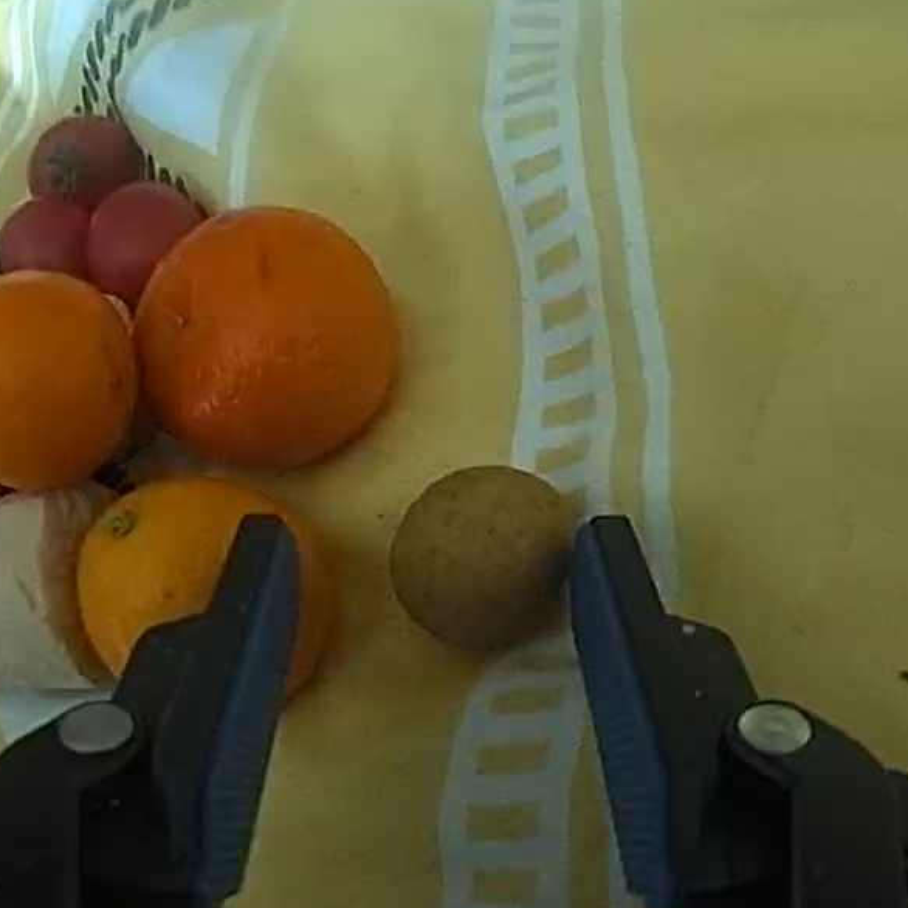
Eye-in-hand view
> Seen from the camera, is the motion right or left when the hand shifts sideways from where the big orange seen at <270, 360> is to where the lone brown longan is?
right
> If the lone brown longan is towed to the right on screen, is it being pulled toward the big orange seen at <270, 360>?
no
